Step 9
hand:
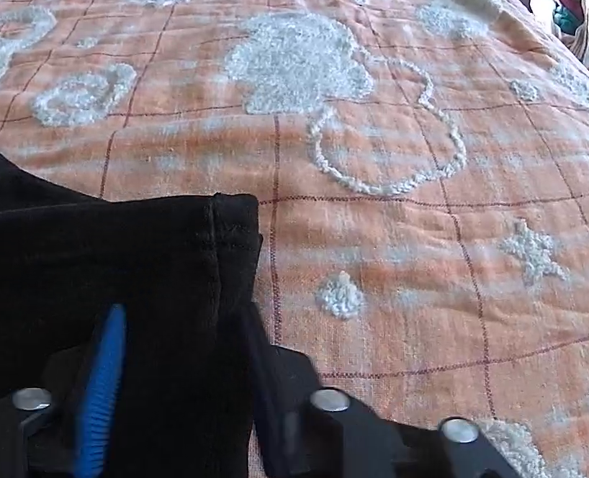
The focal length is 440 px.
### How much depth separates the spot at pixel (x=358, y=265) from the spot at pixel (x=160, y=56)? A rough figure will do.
9 cm

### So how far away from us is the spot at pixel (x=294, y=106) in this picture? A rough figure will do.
23 cm

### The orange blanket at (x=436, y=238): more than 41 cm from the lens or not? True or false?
false

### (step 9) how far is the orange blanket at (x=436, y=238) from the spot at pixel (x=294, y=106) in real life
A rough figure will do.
10 cm

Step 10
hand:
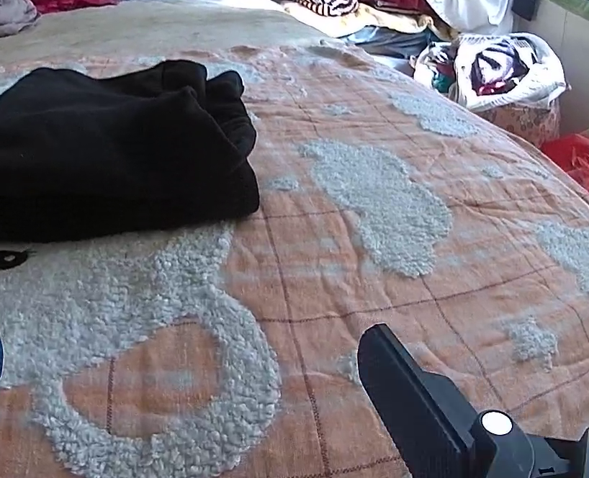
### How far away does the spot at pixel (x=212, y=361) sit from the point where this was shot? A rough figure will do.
18 cm

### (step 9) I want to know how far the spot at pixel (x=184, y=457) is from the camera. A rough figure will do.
11 cm

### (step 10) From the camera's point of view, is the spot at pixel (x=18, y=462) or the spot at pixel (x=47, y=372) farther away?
the spot at pixel (x=47, y=372)

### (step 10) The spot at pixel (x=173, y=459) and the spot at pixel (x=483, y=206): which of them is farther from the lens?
the spot at pixel (x=483, y=206)

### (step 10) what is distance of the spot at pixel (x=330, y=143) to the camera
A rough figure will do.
37 cm

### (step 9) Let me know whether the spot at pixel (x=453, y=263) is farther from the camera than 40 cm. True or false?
false

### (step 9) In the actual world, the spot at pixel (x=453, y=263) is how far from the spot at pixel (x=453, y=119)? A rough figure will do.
10 cm

